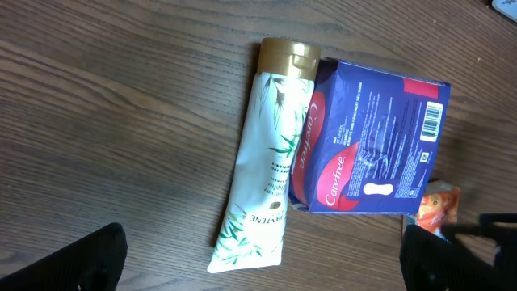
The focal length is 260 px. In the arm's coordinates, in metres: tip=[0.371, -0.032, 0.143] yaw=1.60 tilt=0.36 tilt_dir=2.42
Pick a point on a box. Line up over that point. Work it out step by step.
Box: pixel (361, 169)
Going straight down, the gripper lands at: (217, 152)
Gap right in the picture ≈ 0.109 m
Gap up in the picture ≈ -0.006 m
Picture right, in the arm's axes = (cos(yaw), sin(yaw)) = (cos(1.60), sin(1.60)) = (-0.029, 1.000)
Picture up, in the arm's axes = (-sin(yaw), cos(yaw)) = (-1.000, -0.029)
Move = gap right · picture right + gap up · picture up = 0.109 · (-0.029, 1.000) + (-0.006) · (-1.000, -0.029) = (0.003, 0.109) m
New position = tip + move = (0.371, -0.032) + (0.003, 0.109) = (0.374, 0.077) m
Distance to move = √(0.003² + 0.109²) = 0.109 m
Already lined up (within 0.02 m)? 0.109 ≥ 0.02, so no
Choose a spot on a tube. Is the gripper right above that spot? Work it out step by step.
Tube: pixel (250, 239)
Going straight down, the gripper lands at: (217, 152)
Gap right in the picture ≈ 0.024 m
Gap up in the picture ≈ -0.071 m
Picture right, in the arm's axes = (cos(yaw), sin(yaw)) = (cos(1.60), sin(1.60)) = (-0.029, 1.000)
Picture up, in the arm's axes = (-sin(yaw), cos(yaw)) = (-1.000, -0.029)
Move = gap right · picture right + gap up · picture up = 0.024 · (-0.029, 1.000) + (-0.071) · (-1.000, -0.029) = (0.070, 0.026) m
New position = tip + move = (0.371, -0.032) + (0.070, 0.026) = (0.441, -0.006) m
Distance to move = √(0.070² + 0.026²) = 0.075 m
Lined up (within 0.02 m)? 0.075 ≥ 0.02, so no
